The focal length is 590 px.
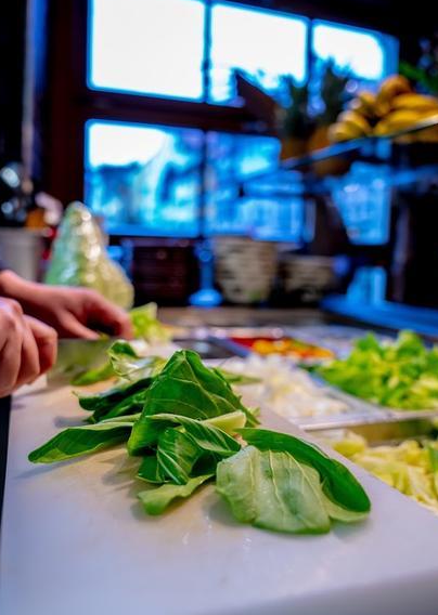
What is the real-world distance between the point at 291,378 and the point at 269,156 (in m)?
2.56

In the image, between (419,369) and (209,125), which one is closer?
(419,369)

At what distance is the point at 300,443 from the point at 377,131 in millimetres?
1674

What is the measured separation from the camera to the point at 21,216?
7.32ft

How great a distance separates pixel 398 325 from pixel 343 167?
2.15 ft

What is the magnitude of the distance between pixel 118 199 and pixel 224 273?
0.98 metres

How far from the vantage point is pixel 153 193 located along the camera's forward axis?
3525 mm

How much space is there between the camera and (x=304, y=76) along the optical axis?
12.6ft

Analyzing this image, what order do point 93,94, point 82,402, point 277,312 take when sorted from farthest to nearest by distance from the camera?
point 93,94, point 277,312, point 82,402

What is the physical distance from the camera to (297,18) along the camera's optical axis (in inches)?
150

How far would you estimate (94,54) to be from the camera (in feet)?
11.0

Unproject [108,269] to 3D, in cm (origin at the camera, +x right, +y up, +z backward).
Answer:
(-39, 14, -205)

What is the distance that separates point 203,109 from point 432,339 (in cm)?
215

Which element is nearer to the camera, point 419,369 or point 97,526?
point 97,526

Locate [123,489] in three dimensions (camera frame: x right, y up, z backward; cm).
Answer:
(-11, -20, -65)

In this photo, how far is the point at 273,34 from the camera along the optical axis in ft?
12.5

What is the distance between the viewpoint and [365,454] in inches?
41.2

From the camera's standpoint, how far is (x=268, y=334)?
2.38 m

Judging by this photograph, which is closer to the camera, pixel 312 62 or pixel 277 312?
pixel 277 312

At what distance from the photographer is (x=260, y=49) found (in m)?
3.76

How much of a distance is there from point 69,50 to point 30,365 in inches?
114

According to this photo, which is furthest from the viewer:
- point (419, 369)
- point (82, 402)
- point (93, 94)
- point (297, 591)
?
point (93, 94)

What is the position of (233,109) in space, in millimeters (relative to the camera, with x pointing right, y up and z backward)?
(90, 1225, -3632)
